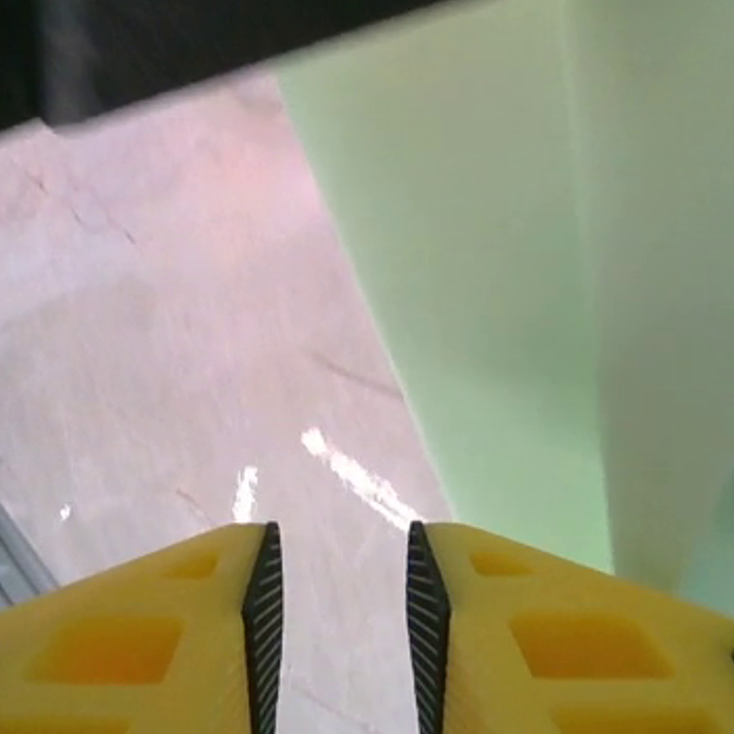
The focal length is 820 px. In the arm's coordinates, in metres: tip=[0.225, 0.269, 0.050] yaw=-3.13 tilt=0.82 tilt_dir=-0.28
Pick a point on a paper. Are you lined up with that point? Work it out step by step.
Paper: at (678, 272)
Spot straight below the gripper: (550, 439)
Error right in the image ≈ 0.017 m
Error up in the image ≈ 0.029 m
Image right, in the arm's axes = (cos(yaw), sin(yaw)) = (cos(-3.13), sin(-3.13)) = (-1.000, -0.012)
Image up, in the arm's axes = (-sin(yaw), cos(yaw)) = (0.012, -1.000)
Move = error right · image right + error up · image up = 0.017 · (-1.000, -0.012) + 0.029 · (0.012, -1.000) = (-0.017, -0.029) m
Goal = tip + move = (0.225, 0.269) + (-0.017, -0.029) = (0.208, 0.240) m
Length of the move = √((-0.017)² + (-0.029)²) = 0.034 m
Lined up (within 0.02 m)? 0.034 ≥ 0.02, so no
